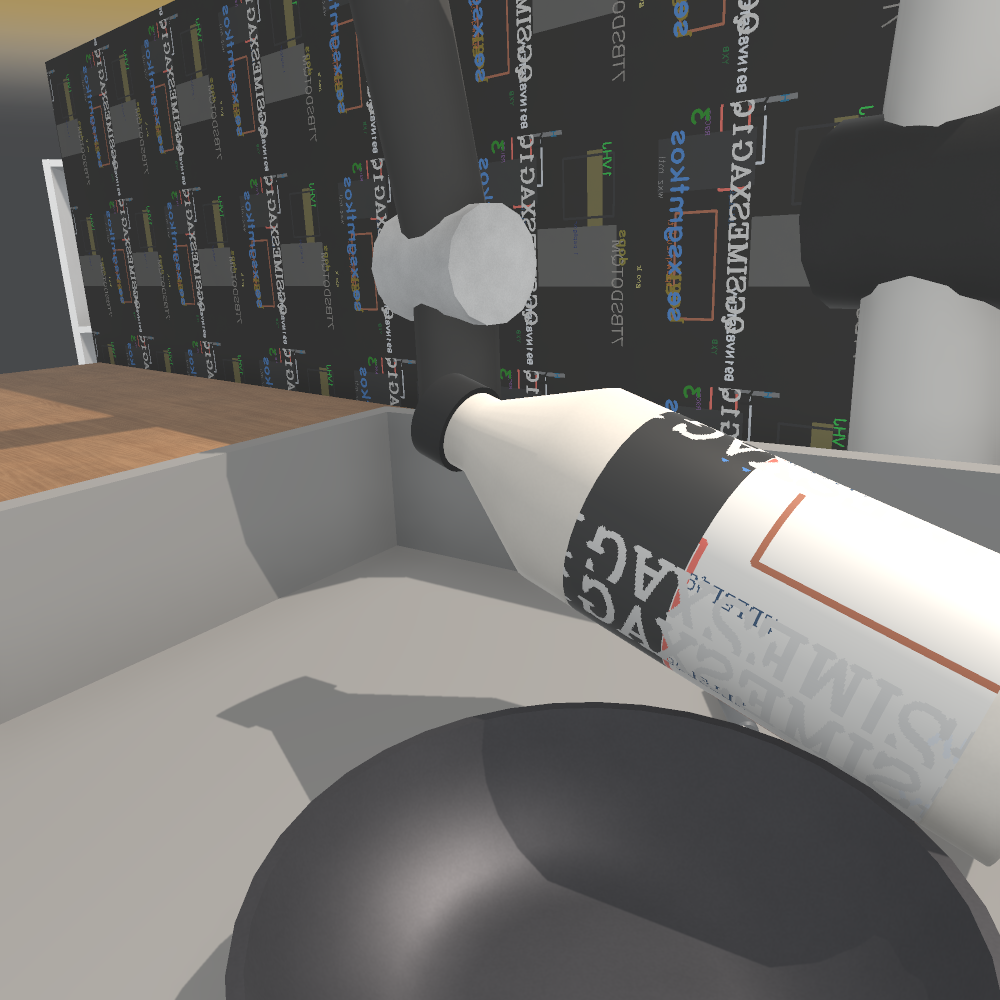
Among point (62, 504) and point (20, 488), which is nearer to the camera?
point (62, 504)

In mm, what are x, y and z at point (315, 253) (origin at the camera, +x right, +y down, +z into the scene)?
(-200, -267, 899)

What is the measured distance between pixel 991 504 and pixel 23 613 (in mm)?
329

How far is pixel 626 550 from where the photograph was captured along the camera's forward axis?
0.206 m

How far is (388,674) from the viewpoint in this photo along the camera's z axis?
1.005 feet

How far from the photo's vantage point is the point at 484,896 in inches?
7.58

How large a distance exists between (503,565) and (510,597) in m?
0.036

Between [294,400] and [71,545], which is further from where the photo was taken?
[294,400]

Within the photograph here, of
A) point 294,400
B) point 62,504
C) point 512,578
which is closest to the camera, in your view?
point 62,504

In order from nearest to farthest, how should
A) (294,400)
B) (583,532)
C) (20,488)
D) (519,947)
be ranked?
1. (519,947)
2. (583,532)
3. (20,488)
4. (294,400)

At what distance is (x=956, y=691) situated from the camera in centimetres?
16.6

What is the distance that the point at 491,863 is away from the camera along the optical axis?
19.9 cm

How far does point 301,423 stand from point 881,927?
701mm

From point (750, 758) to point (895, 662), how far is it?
47mm

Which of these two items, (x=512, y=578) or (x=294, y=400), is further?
(x=294, y=400)

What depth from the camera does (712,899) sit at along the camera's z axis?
0.189 metres

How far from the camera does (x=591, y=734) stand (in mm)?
217

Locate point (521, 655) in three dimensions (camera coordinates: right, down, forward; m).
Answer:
(0.008, 0.059, 0.317)

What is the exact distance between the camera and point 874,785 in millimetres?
184

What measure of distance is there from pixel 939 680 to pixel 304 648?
23.3 centimetres

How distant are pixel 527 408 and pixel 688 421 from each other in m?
0.047

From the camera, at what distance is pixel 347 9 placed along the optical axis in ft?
2.555

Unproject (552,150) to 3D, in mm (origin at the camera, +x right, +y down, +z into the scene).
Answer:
(42, -277, 659)
